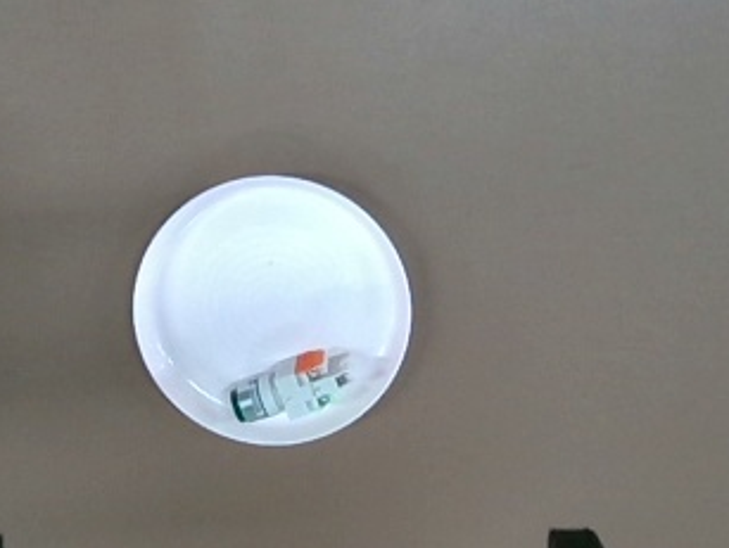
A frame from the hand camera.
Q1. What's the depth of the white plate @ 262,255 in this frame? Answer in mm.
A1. 608

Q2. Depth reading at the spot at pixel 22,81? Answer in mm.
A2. 591

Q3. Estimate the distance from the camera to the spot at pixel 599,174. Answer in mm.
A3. 608

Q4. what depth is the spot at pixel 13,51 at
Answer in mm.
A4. 586

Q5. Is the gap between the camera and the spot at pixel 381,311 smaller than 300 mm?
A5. nope

